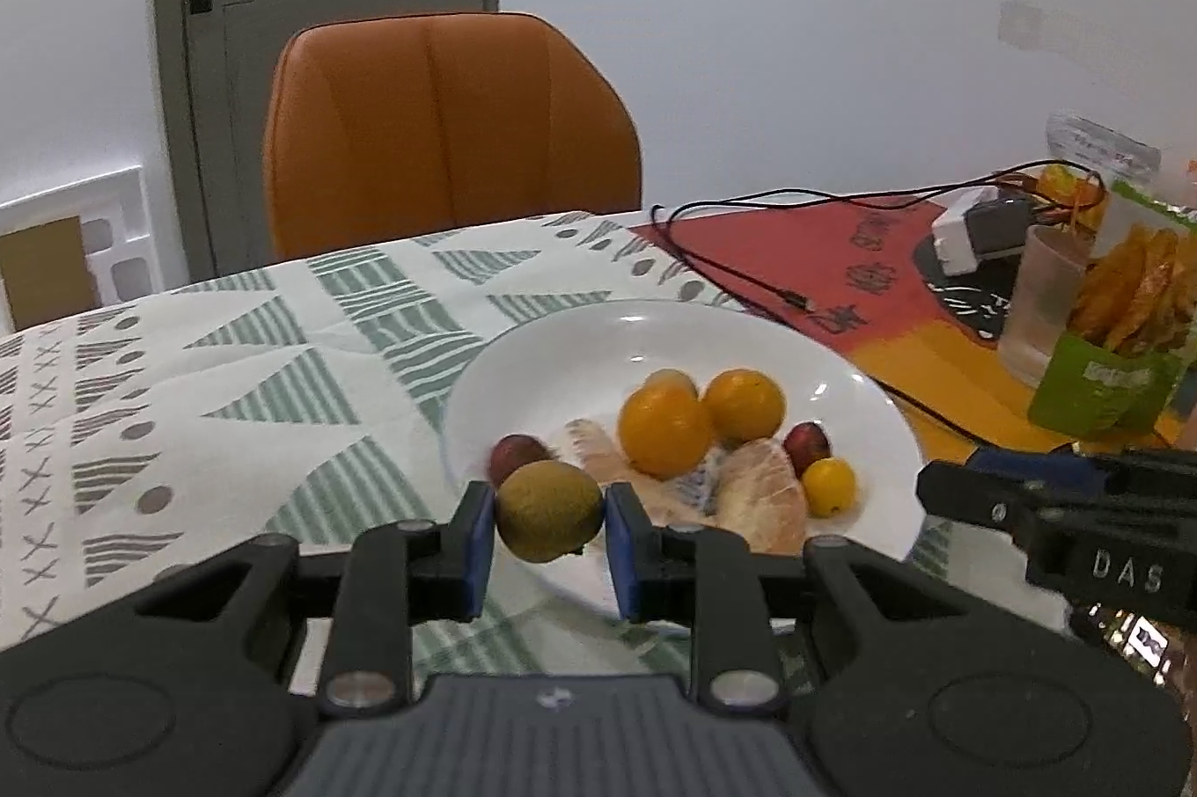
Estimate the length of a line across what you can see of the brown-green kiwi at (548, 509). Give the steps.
Real size ≈ 2.3 cm
Opposite edges: (535, 462), (562, 556)
Apparent size = sqrt((562 - 535)^2 + (556 - 462)^2) = 98 px
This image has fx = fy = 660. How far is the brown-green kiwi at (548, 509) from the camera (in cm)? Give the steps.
Depth = focal length * real size / apparent size = 660 * 2.3 / 98 = 15.5 cm
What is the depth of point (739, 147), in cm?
104.8
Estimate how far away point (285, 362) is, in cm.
34.5
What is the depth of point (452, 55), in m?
0.74
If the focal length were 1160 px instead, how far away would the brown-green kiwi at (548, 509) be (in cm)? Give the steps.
Depth = focal length * real size / apparent size = 1160 * 2.3 / 98 = 27.2 cm
